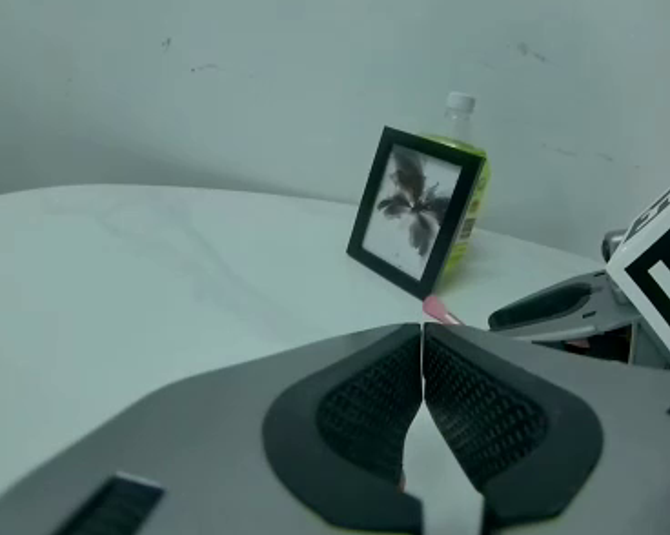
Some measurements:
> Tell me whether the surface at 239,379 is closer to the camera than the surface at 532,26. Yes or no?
Yes.
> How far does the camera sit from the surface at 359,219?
Approximately 0.310 metres.
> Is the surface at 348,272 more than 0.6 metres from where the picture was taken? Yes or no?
No.
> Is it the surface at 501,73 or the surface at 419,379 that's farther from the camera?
The surface at 501,73.
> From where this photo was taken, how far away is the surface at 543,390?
Approximately 0.059 metres.
